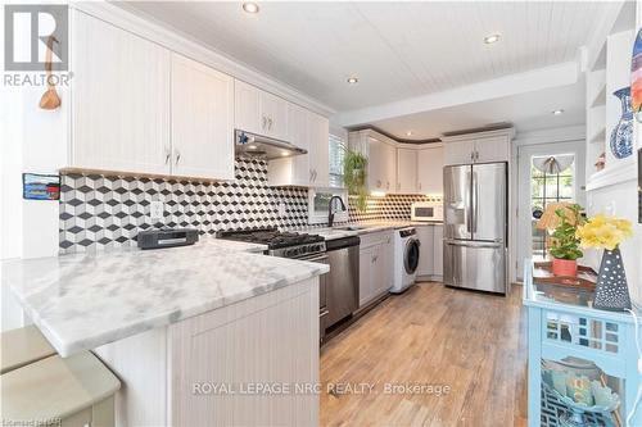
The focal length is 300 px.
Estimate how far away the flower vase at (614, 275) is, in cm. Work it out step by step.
Opposite edges: (605, 249), (617, 311)
Real span: about 24.9 cm
Apparent span = sqrt((617 - 605)^2 + (311 - 249)^2) = 63 px
Distance = focal length * real span / apparent span = 300 * 24.9 / 63 = 118.6 cm
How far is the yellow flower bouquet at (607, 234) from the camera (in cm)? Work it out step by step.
Opposite edges: (575, 230), (632, 233)
Real span: about 22.1 cm
Apparent span = sqrt((632 - 575)^2 + (233 - 230)^2) = 57 px
Distance = focal length * real span / apparent span = 300 * 22.1 / 57 = 116.3 cm
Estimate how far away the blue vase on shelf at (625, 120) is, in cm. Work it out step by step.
Opposite edges: (623, 87), (620, 159)
Real span: about 36.2 cm
Apparent span = sqrt((623 - 620)^2 + (159 - 87)^2) = 72 px
Distance = focal length * real span / apparent span = 300 * 36.2 / 72 = 150.8 cm
